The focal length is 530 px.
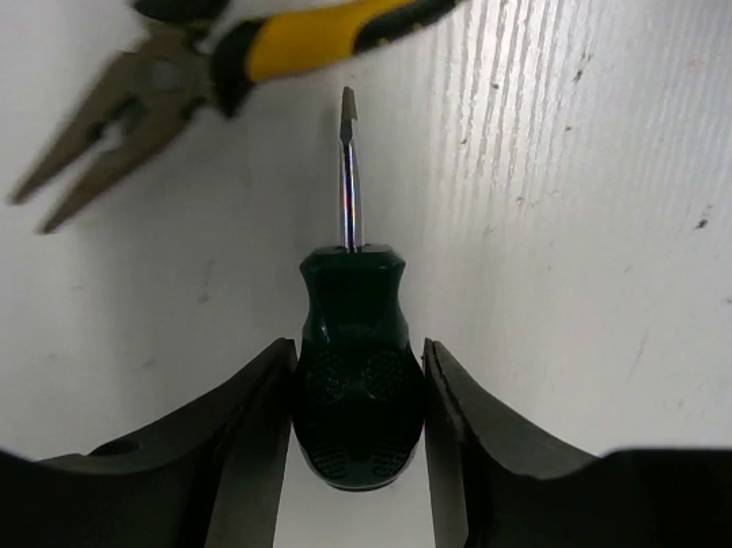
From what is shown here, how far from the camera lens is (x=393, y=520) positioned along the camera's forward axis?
0.672 ft

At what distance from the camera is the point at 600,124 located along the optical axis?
0.15m

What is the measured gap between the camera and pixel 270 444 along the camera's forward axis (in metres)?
0.11

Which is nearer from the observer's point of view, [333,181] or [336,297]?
[336,297]

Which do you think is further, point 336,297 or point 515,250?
point 515,250

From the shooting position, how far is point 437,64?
0.14 m

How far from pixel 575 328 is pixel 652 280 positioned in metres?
0.03

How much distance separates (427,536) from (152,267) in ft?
0.48

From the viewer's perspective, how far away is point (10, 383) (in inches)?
7.22

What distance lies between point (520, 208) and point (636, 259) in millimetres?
42

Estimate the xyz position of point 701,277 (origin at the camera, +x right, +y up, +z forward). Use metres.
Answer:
(0.107, -0.001, 0.166)

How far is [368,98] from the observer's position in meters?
0.15

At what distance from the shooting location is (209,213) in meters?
0.16

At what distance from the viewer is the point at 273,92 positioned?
0.15 meters

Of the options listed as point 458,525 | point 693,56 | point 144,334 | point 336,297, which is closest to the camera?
point 458,525

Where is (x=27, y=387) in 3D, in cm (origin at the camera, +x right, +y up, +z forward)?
(-11.7, -3.9, 18.4)

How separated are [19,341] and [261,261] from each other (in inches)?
3.44

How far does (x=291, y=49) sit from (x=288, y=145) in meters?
0.03

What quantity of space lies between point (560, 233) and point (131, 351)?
0.14 metres

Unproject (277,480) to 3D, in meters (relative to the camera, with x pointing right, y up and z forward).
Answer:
(-0.019, -0.045, 0.115)

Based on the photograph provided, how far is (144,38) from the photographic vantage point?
0.13 metres

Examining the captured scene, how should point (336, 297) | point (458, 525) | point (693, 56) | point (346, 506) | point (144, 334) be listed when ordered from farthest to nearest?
point (346, 506), point (144, 334), point (693, 56), point (336, 297), point (458, 525)

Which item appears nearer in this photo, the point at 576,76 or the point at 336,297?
the point at 336,297
